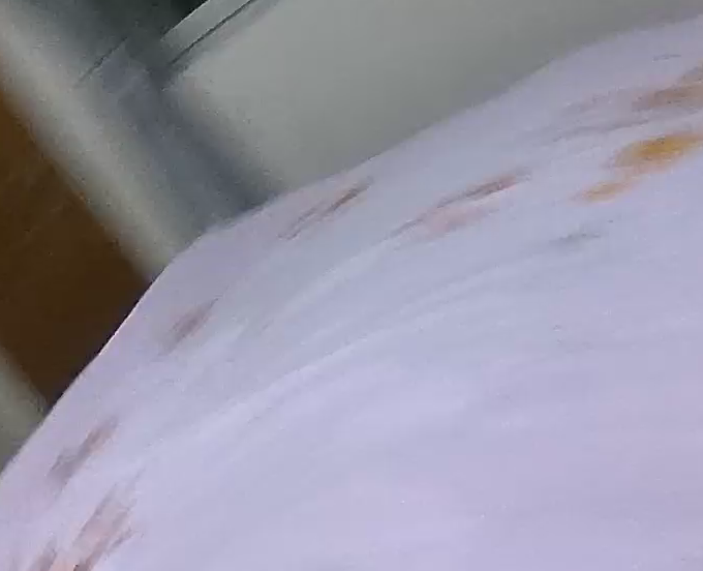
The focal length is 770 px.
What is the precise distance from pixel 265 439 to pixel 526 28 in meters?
1.373

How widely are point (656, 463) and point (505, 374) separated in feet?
0.469

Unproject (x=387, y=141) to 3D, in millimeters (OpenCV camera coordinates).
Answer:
(83, -353, 1853)

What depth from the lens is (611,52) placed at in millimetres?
998

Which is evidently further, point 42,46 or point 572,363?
point 42,46

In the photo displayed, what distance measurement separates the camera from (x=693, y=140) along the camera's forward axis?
1.852ft

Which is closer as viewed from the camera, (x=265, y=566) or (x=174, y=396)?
(x=265, y=566)

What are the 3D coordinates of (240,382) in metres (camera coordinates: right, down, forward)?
(-0.103, 0.088, 0.706)

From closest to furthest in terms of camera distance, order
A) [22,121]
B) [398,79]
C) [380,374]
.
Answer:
[380,374] < [398,79] < [22,121]

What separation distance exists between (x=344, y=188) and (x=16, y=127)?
1296mm

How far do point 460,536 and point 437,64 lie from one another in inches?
61.28

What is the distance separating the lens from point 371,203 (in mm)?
1033

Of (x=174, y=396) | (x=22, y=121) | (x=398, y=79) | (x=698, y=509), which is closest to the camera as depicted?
(x=698, y=509)

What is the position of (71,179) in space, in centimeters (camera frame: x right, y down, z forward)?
(-79.5, -33.3, 211.2)

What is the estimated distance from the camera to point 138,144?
72.66 inches

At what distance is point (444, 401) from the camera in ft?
1.453

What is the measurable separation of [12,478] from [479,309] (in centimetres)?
73.7

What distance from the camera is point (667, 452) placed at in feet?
0.958

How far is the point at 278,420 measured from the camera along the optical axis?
0.570 meters

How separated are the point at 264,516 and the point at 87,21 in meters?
1.653

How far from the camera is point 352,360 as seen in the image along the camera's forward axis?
1.910ft

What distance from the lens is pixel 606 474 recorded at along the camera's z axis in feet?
0.998

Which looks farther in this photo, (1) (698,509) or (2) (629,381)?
(2) (629,381)
